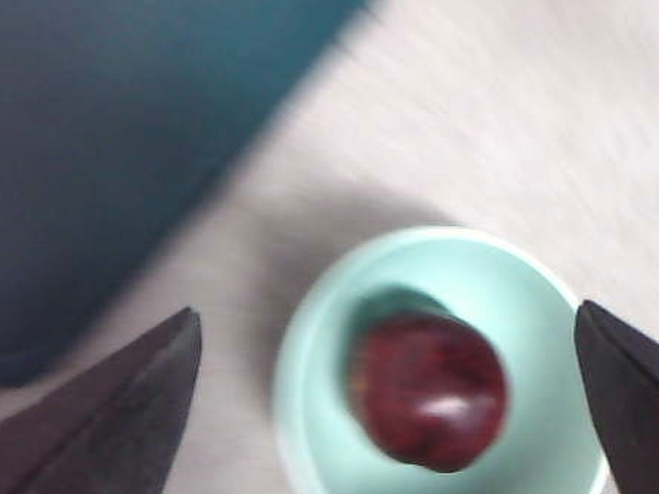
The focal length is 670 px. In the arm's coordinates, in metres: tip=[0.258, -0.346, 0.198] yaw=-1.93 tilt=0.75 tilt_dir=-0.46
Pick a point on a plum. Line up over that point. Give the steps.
Plum: at (427, 391)
Going straight down, the gripper lands at: (360, 379)
Error right in the image ≈ 0.024 m
Error up in the image ≈ -0.004 m
Image right, in the arm's axes = (cos(yaw), sin(yaw)) = (cos(-1.93), sin(-1.93)) = (-0.352, -0.936)
Image up, in the arm's axes = (-sin(yaw), cos(yaw)) = (0.936, -0.352)
Move = error right × image right + error up × image up = 0.024 × (-0.352, -0.936) + (-0.004) × (0.936, -0.352) = (-0.012, -0.021) m
New position = tip + move = (0.258, -0.346) + (-0.012, -0.021) = (0.246, -0.367) m
Length of the move = √((-0.012)² + (-0.021)²) = 0.024 m
Already lined up (within 0.02 m)? 0.024 ≥ 0.02, so no
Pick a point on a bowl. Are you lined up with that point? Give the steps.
Bowl: at (535, 302)
Going straight down, the gripper lands at: (360, 379)
Error right in the image ≈ 0.071 m
Error up in the image ≈ 0.031 m
Image right, in the arm's axes = (cos(yaw), sin(yaw)) = (cos(-1.93), sin(-1.93)) = (-0.352, -0.936)
Image up, in the arm's axes = (-sin(yaw), cos(yaw)) = (0.936, -0.352)
Move = error right × image right + error up × image up = 0.071 × (-0.352, -0.936) + 0.031 × (0.936, -0.352) = (0.004, -0.077) m
New position = tip + move = (0.258, -0.346) + (0.004, -0.077) = (0.262, -0.423) m
Length of the move = √(0.004² + (-0.077)²) = 0.077 m
Lined up (within 0.02 m)? 0.077 ≥ 0.02, so no
